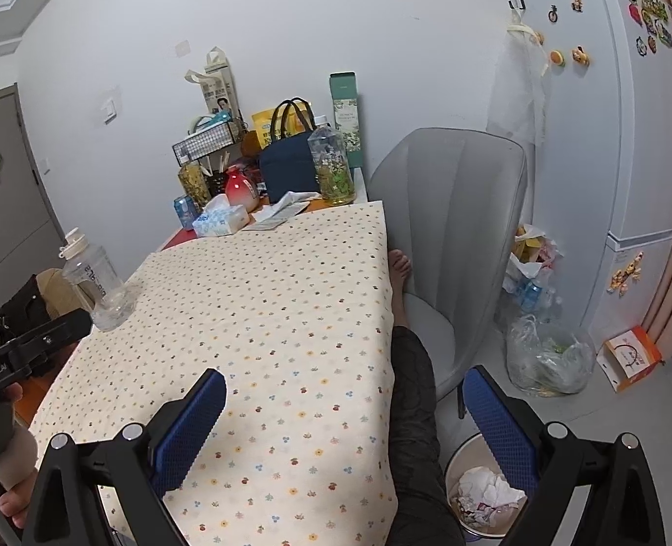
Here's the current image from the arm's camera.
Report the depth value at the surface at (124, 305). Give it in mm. Around 543 millimetres.
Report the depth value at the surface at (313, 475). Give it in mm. Around 233 millimetres.
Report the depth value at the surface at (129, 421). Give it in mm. Around 314 millimetres.
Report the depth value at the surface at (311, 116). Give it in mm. Around 820 millimetres.
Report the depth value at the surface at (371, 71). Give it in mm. Around 899 millimetres.
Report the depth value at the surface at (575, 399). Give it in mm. Around 787 millimetres.
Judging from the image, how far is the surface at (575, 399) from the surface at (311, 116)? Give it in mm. Around 1358 millimetres.
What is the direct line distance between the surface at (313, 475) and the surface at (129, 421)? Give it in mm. Around 287 millimetres.
